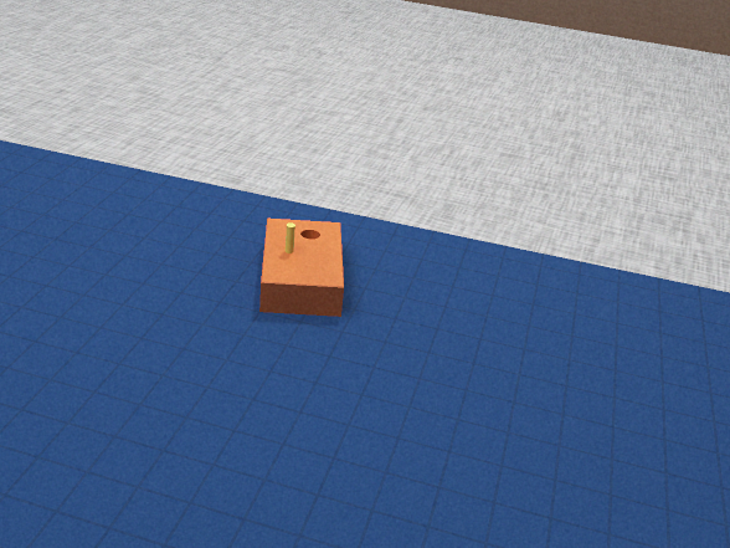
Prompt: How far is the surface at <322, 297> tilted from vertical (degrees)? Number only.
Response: 0

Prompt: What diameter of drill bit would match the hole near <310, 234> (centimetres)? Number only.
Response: 1

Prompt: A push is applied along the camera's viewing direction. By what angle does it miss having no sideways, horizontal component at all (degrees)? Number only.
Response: 59

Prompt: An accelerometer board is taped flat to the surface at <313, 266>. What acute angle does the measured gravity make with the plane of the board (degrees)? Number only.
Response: 90

